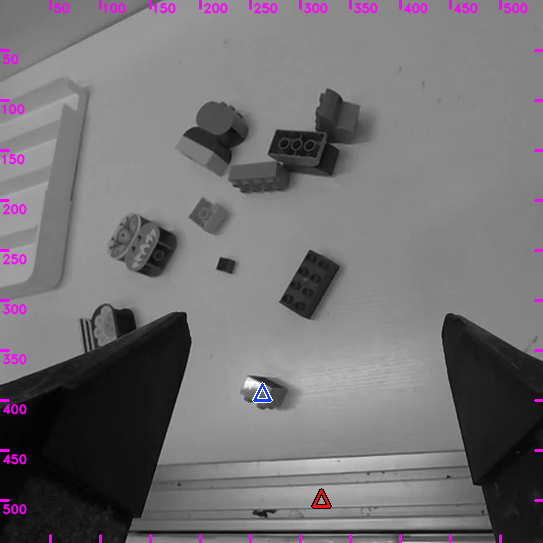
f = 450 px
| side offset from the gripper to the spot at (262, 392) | 0.060 m to the left |
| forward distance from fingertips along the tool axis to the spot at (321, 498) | 0.020 m |
